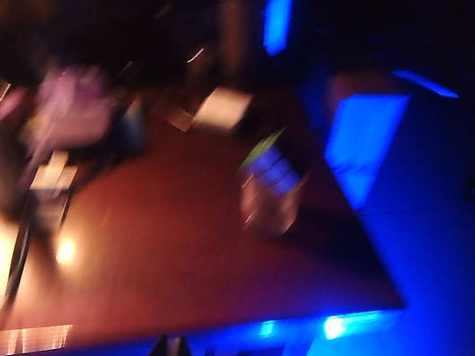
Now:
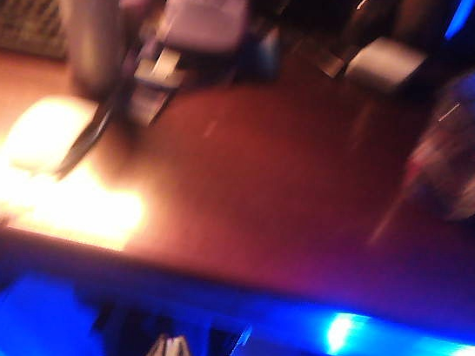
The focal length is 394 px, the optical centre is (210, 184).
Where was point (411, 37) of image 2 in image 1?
[238, 76]
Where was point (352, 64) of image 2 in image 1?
[199, 119]
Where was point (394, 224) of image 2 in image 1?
[241, 253]
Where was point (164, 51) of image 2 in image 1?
[54, 154]
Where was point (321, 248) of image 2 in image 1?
[198, 289]
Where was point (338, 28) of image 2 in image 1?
[185, 75]
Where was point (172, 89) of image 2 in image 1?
[68, 189]
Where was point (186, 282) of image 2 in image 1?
[120, 345]
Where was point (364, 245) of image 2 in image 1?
[225, 277]
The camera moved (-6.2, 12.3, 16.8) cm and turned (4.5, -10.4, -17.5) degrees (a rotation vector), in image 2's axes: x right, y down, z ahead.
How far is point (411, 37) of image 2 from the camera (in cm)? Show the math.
In image 1: (238, 76)
Lens distortion: small
With the camera's turn undone = (238, 76) rotated by (-4.5, 10.4, 17.5) degrees = (337, 129)
Parallax in y = 129 − 37 = 92 px
Pixels from centre = 129 − 184 = -55 px
Depth = (focal length × move down − pixels from centre × move ahead) ÷ parallax = (394 × 12.3 − (-55) × 16.8) ÷ 92 = (4846.2 − (-924)) ÷ 92 = 5770.2 ÷ 92 = 62.7 cm
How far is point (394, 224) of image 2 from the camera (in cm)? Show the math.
In image 1: (241, 253)
Lens distortion: small
With the camera's turn undone = (241, 253) rotated by (-4.5, 10.4, 17.5) degrees = (287, 305)
Parallax in x = 287 − 394 = -107 px
Pixels from centre = 287 − 210 = 77 px
Depth = (focal length × move right − pixels from centre × move ahead) ÷ parallax = (394 × (-6.2) − 77 × 16.8) ÷ (-107) = (-2442.8 − 1293.6) ÷ (-107) = -3736.4 ÷ (-107) = 34.9 cm
